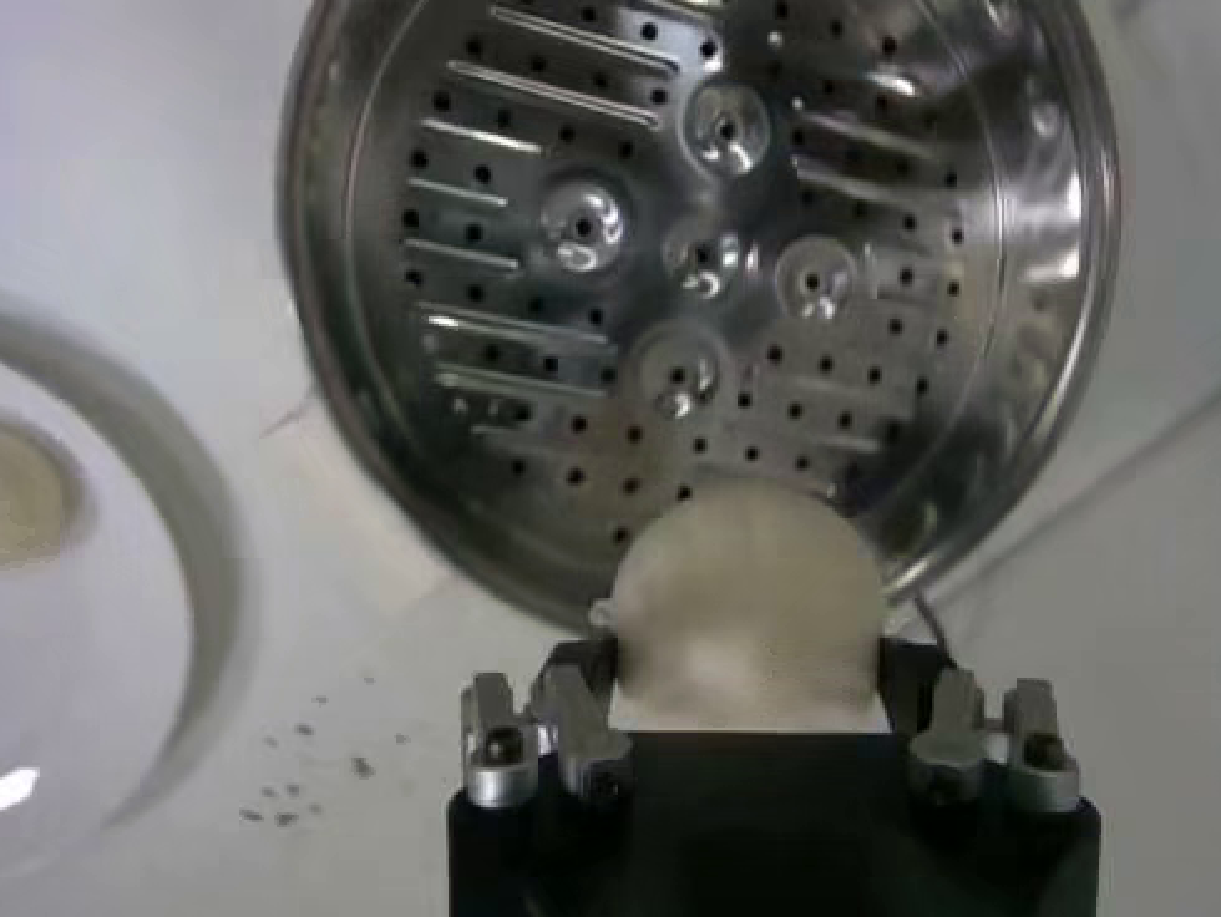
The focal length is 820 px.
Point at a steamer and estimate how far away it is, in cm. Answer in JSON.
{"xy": [693, 277], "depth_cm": 34.6}
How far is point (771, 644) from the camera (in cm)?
23.0
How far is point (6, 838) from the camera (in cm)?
47.1
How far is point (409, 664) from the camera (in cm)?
50.5
